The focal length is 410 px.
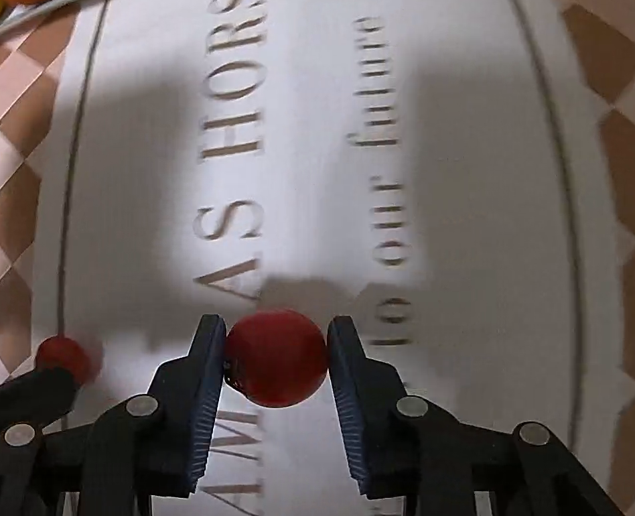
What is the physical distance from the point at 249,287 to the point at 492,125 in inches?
4.62

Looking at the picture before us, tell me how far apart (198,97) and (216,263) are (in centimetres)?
7.7

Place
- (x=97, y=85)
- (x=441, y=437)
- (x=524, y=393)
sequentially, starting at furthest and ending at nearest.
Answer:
(x=97, y=85) > (x=524, y=393) > (x=441, y=437)

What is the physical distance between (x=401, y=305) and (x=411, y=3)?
13.6 cm

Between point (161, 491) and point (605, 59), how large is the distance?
0.229m

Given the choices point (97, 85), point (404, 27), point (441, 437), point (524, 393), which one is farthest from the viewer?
point (97, 85)

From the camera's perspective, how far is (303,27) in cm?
16.9

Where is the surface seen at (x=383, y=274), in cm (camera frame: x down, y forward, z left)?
(0.6, 15.2, -2.4)

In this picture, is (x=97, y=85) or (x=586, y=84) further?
(x=97, y=85)

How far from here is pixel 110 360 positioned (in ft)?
0.541

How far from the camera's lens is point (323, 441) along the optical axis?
5.83 inches

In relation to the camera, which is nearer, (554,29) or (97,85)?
(554,29)

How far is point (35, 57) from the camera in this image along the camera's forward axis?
0.647ft

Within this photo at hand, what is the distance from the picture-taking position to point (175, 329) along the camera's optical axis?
16.2cm

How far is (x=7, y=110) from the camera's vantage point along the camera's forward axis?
19.6cm

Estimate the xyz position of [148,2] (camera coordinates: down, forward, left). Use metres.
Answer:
(-0.143, 0.186, 0.093)

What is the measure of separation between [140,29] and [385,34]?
0.130 meters

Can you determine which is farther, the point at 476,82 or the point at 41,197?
the point at 41,197

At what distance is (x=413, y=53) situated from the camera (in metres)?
0.160

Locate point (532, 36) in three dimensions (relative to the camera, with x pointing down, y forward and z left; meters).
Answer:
(-0.098, 0.152, -0.102)

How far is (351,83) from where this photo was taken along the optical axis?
0.163 m

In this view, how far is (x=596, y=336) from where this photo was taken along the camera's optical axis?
0.136 m

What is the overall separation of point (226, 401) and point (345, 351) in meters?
0.076
